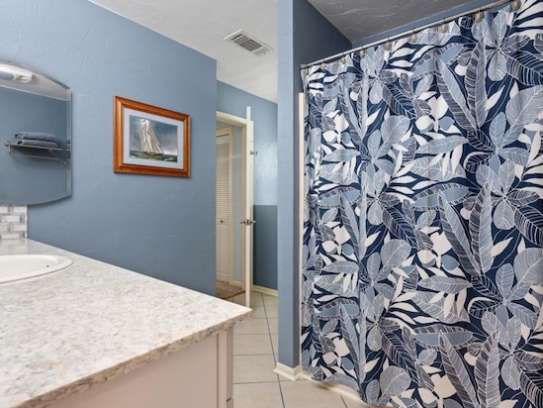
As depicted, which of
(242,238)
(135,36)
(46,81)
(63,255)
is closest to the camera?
(63,255)

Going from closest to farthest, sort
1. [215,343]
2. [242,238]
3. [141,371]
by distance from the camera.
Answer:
[141,371] → [215,343] → [242,238]

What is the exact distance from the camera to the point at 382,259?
4.83 ft

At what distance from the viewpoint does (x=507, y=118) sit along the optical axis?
118cm

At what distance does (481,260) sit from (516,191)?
312 millimetres

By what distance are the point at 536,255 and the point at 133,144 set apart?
2292 millimetres

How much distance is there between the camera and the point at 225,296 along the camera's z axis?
331cm

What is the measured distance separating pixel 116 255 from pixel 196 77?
155 centimetres

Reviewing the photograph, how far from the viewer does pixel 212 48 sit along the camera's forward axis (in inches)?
93.3

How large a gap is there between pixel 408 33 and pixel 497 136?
2.06ft

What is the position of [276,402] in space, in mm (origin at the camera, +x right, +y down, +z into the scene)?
(27, 1089, 1600)

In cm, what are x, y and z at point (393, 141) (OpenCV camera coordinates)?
(61, -31, 144)

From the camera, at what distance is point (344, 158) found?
162 cm

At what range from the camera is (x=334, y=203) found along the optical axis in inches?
64.8

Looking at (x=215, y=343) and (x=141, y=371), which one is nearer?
(x=141, y=371)

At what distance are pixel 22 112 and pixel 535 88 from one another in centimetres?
242

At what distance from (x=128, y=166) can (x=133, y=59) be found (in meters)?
0.76

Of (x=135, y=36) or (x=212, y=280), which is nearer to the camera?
(x=135, y=36)

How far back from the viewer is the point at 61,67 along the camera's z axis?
170cm

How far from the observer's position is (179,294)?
77cm

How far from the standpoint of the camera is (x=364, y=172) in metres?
1.53

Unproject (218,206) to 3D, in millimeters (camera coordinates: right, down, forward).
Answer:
(-695, 31, 3764)

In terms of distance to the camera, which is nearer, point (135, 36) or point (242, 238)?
point (135, 36)
